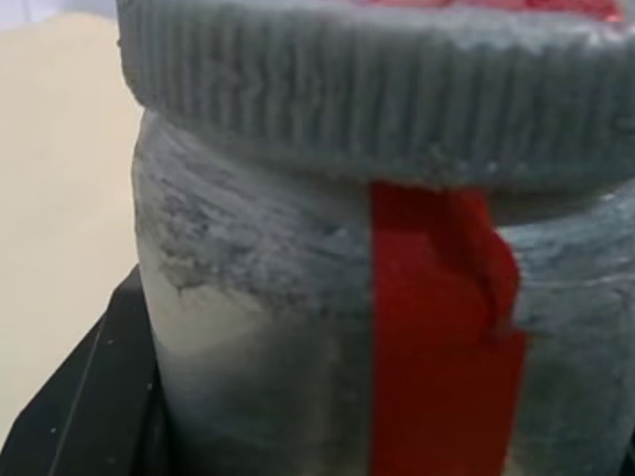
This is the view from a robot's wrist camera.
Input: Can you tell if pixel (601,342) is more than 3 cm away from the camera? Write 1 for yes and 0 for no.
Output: 1
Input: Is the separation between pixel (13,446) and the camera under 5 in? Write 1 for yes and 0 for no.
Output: 1
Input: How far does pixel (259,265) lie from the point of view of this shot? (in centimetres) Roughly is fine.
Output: 5 cm.
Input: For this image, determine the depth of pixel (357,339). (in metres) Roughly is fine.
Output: 0.05 m.
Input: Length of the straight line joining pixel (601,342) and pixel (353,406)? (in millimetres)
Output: 20 mm.
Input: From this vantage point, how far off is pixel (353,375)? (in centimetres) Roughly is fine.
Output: 5 cm.
